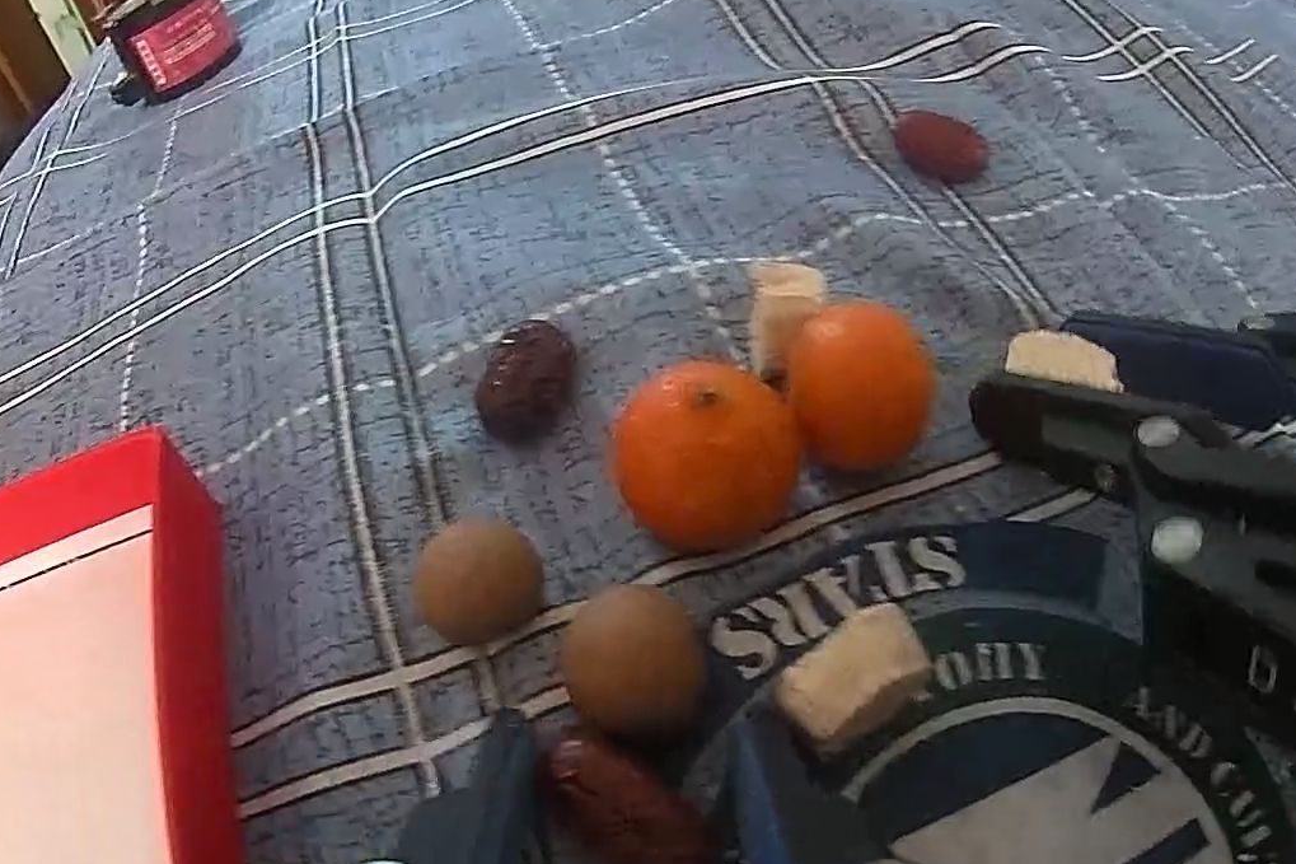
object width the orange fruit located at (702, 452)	3 centimetres
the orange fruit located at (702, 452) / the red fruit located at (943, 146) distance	13 centimetres
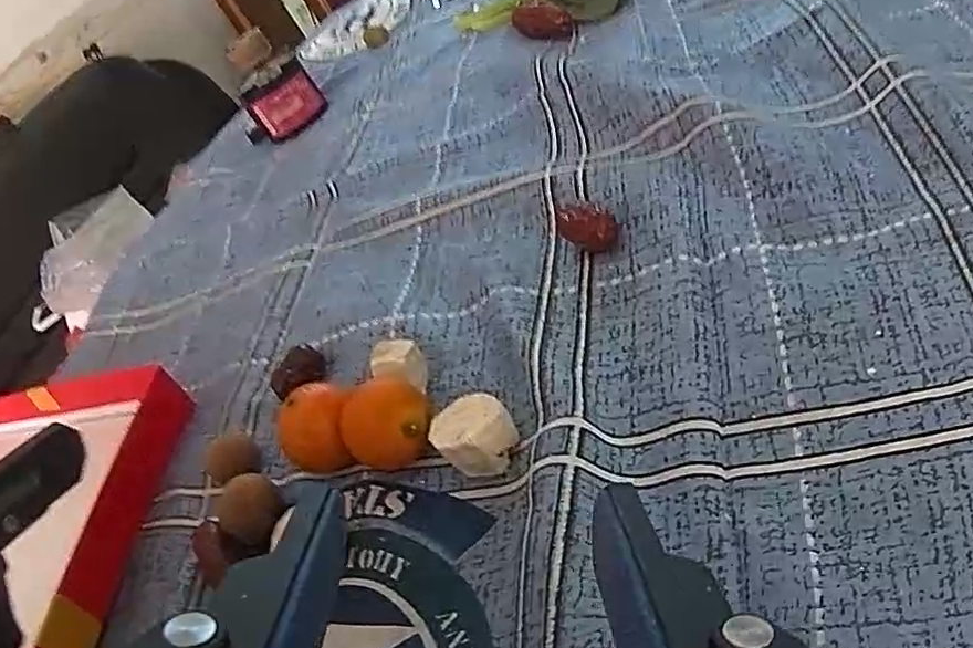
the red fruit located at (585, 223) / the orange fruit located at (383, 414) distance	11 centimetres
